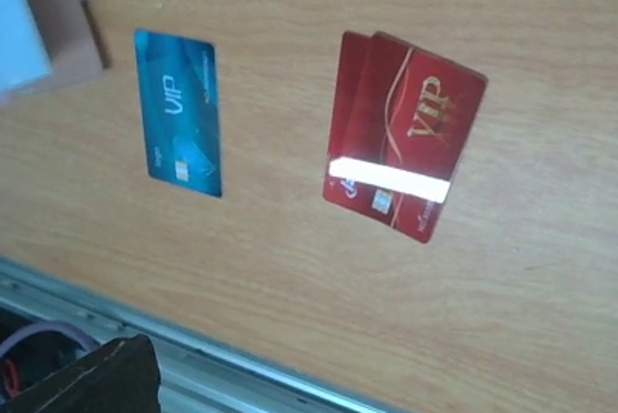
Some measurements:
Along the camera's left-right direction, which way would the red card at x=408, y=102 have to move to get closer to the blue card at x=177, y=66: right or left? -> left
If a sheet slid horizontally across the camera's lens and covered the red card at x=408, y=102 before the blue card at x=177, y=66, which side did it come in from, left or right? -> right
